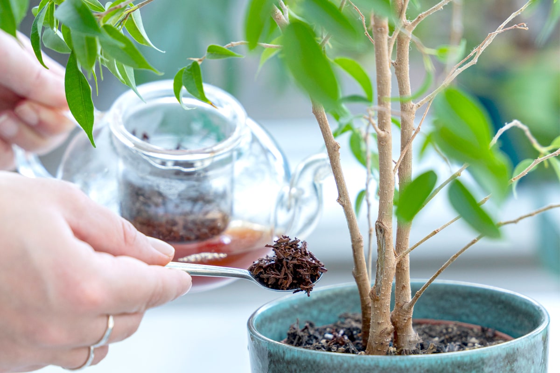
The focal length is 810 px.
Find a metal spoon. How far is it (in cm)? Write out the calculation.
Location: (221, 272)
Edges: (168, 264), (316, 283)
Apparent size = √((316 − 168)² + (283 − 264)²) = 149 px
True size ≈ 8.4 cm
Distance from the camera = focal length × true size ÷ apparent size = 810 × 8.4 ÷ 149 = 45.7 cm
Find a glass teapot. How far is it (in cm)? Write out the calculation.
Location: (192, 176)
Edges: (16, 150), (318, 215)
Apparent size = √((318 − 16)² + (215 − 150)²) = 309 px
True size ≈ 22.0 cm
Distance from the camera = focal length × true size ÷ apparent size = 810 × 22.0 ÷ 309 = 57.7 cm
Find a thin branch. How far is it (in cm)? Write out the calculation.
Location: (369, 202)
Edges: (367, 125), (370, 277)
Apparent size = √((370 − 367)² + (277 − 125)²) = 152 px
True size ≈ 8.9 cm
Distance from the camera = focal length × true size ÷ apparent size = 810 × 8.9 ÷ 152 = 47.4 cm
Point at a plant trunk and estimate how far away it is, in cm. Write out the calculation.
Location: (405, 176)
Edges: (402, 353), (405, 11)
Apparent size = √((405 − 402)² + (353 − 11)²) = 342 px
True size ≈ 18.4 cm
Distance from the camera = focal length × true size ÷ apparent size = 810 × 18.4 ÷ 342 = 43.6 cm
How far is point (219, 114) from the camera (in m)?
0.597
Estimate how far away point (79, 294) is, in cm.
38.0
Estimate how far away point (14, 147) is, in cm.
66.0
